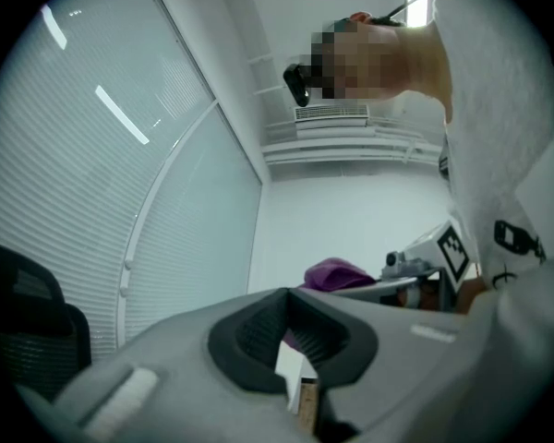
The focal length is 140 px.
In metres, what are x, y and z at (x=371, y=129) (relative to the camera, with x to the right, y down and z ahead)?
(1.100, -1.072, 1.273)

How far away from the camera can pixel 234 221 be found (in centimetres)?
116.1

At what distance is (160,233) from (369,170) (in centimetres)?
243.0

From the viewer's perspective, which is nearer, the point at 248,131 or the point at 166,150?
the point at 166,150

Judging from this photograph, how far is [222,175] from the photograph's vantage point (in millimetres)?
1010

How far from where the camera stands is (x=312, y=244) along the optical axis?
57.77 inches

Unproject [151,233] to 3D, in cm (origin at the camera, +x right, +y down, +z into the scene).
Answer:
(-56.5, 5.2, 50.7)

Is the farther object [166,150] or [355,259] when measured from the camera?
[355,259]

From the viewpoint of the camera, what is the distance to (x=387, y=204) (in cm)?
149.7

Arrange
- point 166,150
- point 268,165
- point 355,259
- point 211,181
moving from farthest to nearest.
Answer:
point 268,165 > point 355,259 > point 211,181 > point 166,150

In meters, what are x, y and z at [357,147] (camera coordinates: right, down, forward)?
(1.024, -0.945, 1.510)

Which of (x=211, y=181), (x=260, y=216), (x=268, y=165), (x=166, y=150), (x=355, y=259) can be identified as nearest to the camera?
(x=166, y=150)

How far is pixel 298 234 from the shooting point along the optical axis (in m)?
1.546

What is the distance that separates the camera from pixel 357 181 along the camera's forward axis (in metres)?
1.738

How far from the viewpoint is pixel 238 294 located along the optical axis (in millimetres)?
1152

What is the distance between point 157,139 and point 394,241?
2.134 m

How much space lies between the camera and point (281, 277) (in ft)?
4.476

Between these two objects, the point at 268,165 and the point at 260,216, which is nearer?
the point at 260,216

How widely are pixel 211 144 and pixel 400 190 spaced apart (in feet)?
7.416

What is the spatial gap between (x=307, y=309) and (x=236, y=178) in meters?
1.268

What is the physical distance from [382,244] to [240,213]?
1525 millimetres

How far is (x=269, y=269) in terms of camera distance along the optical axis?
1428mm

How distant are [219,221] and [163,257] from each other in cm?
47.5
